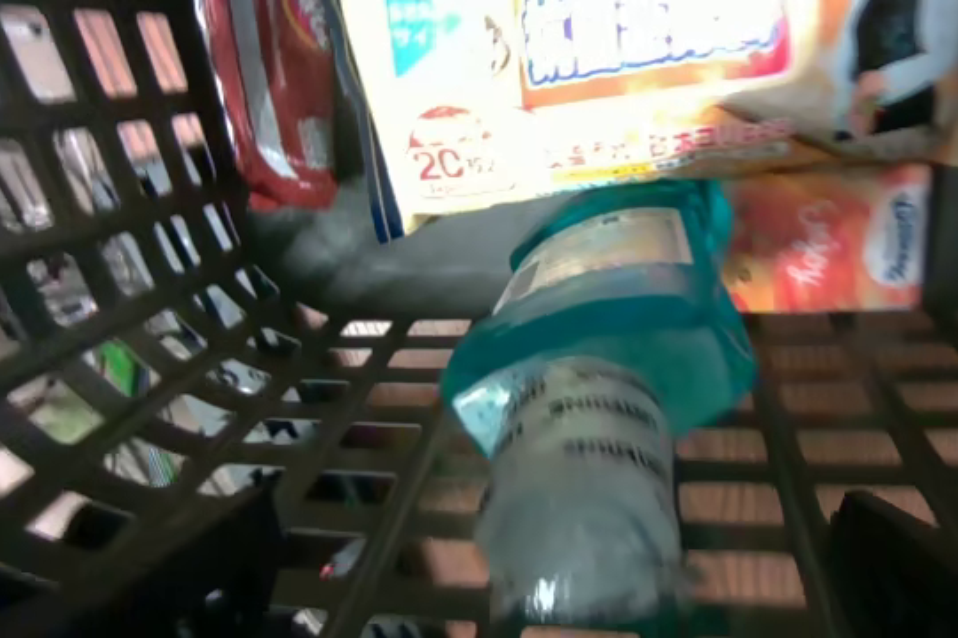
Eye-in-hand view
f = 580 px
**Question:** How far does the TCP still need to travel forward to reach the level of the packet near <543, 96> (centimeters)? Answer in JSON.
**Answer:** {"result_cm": 13.5}

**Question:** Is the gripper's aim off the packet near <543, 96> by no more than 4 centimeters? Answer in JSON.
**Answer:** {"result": false}

